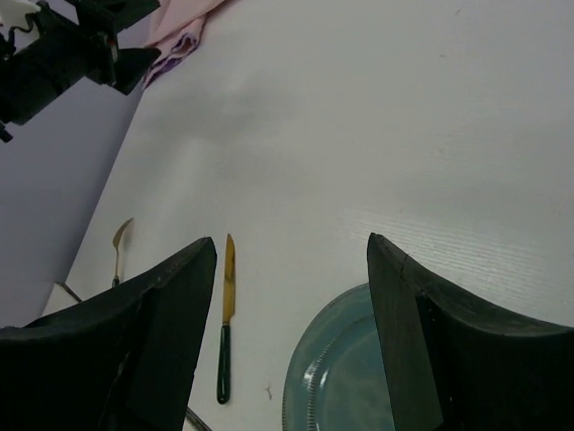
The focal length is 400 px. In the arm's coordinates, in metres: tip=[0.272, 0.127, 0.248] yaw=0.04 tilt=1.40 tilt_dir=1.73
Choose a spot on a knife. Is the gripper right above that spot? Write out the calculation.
Knife: at (229, 256)
Spot straight below the gripper: (472, 321)
Gap right in the picture ≈ -0.275 m
Gap up in the picture ≈ 0.111 m
Picture right, in the arm's axes = (cos(yaw), sin(yaw)) = (cos(0.04), sin(0.04)) = (0.999, 0.040)
Picture up, in the arm's axes = (-sin(yaw), cos(yaw)) = (-0.040, 0.999)
Move = gap right * picture right + gap up * picture up = -0.275 * (0.999, 0.040) + 0.111 * (-0.040, 0.999) = (-0.279, 0.100) m
New position = tip + move = (0.272, 0.127) + (-0.279, 0.100) = (-0.007, 0.227) m
Length of the move = sqrt((-0.279)^2 + 0.100^2) = 0.296 m
Lined up (within 0.02 m)? 0.296 >= 0.02, so no
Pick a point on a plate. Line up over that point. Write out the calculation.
Plate: at (336, 391)
Spot straight below the gripper: (472, 321)
Gap right in the picture ≈ -0.128 m
Gap up in the picture ≈ -0.044 m
Picture right, in the arm's axes = (cos(yaw), sin(yaw)) = (cos(0.04), sin(0.04)) = (0.999, 0.040)
Picture up, in the arm's axes = (-sin(yaw), cos(yaw)) = (-0.040, 0.999)
Move = gap right * picture right + gap up * picture up = -0.128 * (0.999, 0.040) + (-0.044) * (-0.040, 0.999) = (-0.126, -0.049) m
New position = tip + move = (0.272, 0.127) + (-0.126, -0.049) = (0.146, 0.078) m
Length of the move = sqrt((-0.126)^2 + (-0.049)^2) = 0.135 m
Lined up already (within 0.02 m)? 0.135 >= 0.02, so no
